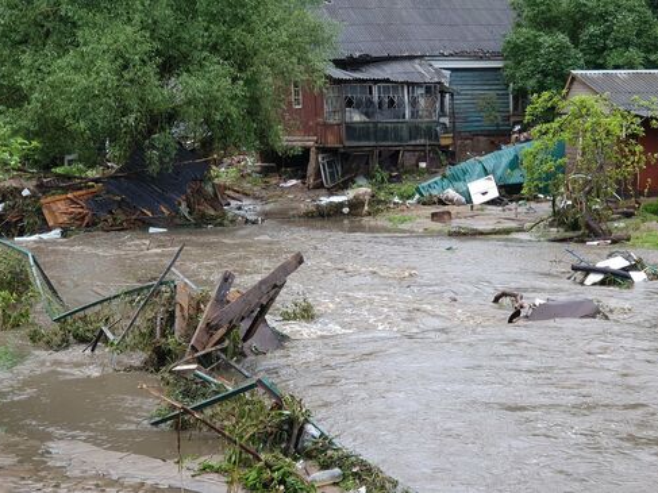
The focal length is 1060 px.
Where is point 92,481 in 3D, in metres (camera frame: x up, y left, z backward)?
(-1.78, 1.79, -8.06)

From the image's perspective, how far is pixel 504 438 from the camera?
30.7ft

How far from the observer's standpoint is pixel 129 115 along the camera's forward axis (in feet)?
84.4

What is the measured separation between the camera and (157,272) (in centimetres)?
1979

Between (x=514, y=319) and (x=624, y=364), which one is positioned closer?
(x=624, y=364)

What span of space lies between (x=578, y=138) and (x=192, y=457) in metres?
17.1

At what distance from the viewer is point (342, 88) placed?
35.0m

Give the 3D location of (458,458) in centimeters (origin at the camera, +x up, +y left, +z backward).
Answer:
(-179, -109, -886)

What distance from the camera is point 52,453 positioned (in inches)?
354

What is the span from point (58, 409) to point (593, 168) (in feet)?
52.7

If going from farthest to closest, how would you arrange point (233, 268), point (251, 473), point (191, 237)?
point (191, 237) > point (233, 268) > point (251, 473)

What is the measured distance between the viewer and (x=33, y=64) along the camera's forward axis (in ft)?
85.9

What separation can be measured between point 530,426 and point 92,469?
3932 millimetres

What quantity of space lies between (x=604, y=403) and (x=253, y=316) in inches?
163

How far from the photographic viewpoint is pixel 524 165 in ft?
82.4

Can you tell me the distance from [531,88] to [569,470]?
2943 cm

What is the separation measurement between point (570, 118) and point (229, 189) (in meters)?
14.6

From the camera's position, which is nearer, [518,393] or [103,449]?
[103,449]

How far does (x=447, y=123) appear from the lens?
3932 centimetres

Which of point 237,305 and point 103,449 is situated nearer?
point 103,449

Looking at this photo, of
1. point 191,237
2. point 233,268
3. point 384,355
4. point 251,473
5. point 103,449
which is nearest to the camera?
point 251,473

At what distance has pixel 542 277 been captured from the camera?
1864cm

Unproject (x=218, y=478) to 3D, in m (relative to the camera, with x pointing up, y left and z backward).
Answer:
(-1.77, 0.84, -8.08)
